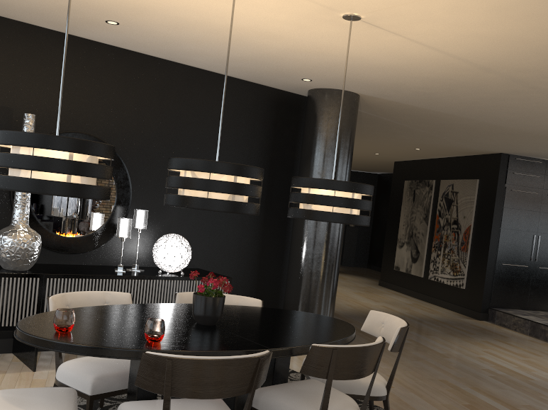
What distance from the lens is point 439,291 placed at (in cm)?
1138

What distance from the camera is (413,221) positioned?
12509 mm

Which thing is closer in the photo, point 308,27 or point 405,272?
point 308,27

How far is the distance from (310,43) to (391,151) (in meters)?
7.16

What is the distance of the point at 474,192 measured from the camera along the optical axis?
10.6 metres

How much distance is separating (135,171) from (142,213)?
1.54 ft

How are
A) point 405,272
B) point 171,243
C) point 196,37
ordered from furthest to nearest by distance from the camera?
1. point 405,272
2. point 171,243
3. point 196,37

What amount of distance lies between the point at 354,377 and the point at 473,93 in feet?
11.9

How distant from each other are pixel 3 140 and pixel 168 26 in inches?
92.4

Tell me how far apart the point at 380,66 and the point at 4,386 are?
3.83 meters

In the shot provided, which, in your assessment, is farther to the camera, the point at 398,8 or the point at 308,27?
the point at 308,27

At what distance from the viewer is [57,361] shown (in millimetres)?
3724

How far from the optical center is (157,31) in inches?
196

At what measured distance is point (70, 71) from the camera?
5.40 meters

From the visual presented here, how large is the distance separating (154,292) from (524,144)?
5.99 meters

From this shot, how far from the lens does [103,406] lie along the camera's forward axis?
13.4 feet

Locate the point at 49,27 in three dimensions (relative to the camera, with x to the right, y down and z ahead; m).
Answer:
(-1.84, -1.46, 5.22)

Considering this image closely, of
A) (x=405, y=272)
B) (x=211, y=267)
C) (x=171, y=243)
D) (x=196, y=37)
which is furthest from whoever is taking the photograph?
(x=405, y=272)

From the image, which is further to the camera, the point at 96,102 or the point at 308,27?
the point at 96,102

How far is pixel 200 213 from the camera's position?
20.6ft

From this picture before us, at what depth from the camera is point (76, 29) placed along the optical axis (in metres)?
5.19

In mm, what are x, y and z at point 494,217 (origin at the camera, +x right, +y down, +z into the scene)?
(3557, 209, 10125)

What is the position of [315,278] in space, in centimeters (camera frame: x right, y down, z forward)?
(43, 77, 646)
